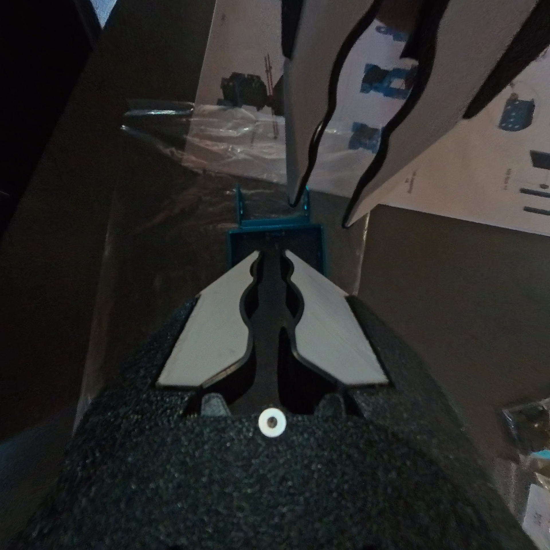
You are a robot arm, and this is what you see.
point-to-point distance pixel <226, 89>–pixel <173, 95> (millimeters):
38
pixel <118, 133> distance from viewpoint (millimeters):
163
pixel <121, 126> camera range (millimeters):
163
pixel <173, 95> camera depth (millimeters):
162
